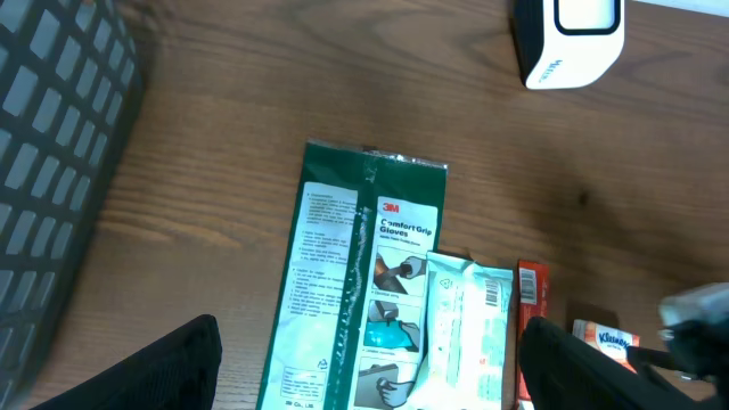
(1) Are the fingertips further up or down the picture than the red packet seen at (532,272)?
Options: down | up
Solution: down
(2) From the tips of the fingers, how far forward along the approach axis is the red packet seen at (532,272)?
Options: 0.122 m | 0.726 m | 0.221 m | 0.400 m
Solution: 0.221 m
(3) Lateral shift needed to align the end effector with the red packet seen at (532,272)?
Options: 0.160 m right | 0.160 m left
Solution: 0.160 m right
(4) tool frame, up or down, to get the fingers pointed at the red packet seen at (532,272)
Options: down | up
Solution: down
